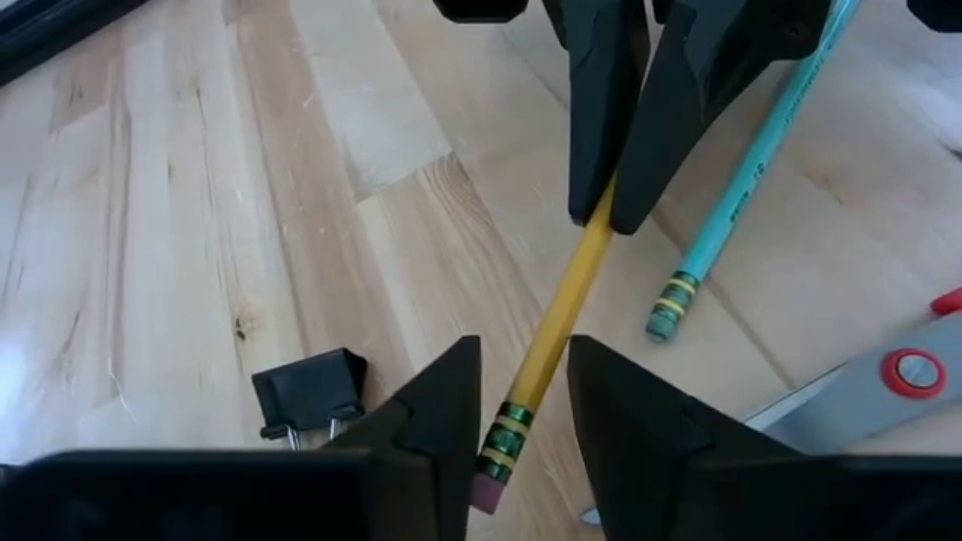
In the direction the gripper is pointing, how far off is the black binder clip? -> Approximately 0.030 meters
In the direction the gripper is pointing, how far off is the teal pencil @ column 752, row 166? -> Approximately 0.052 meters
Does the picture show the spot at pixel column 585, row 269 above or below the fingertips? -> Above
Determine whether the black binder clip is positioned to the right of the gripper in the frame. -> No
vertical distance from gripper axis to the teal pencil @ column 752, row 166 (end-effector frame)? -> Up 0.037 meters
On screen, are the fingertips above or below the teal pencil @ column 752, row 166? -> Below
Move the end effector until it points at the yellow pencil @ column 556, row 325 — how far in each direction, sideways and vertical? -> Right 0.006 meters / up 0.009 meters
